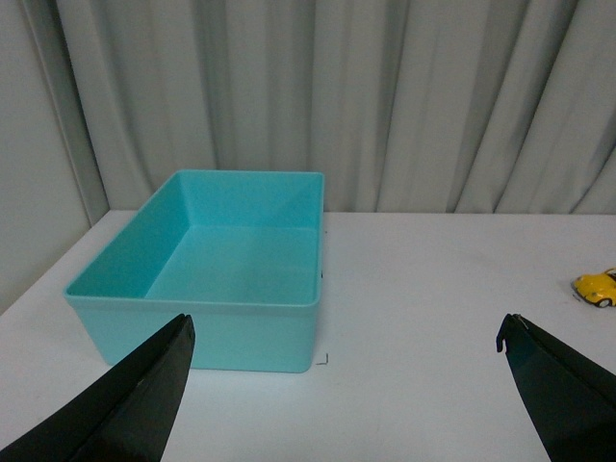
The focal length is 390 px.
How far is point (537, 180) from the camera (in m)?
0.645
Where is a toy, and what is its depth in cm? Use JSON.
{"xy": [597, 286], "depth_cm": 49.5}
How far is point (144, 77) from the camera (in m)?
0.566
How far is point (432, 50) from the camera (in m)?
0.537
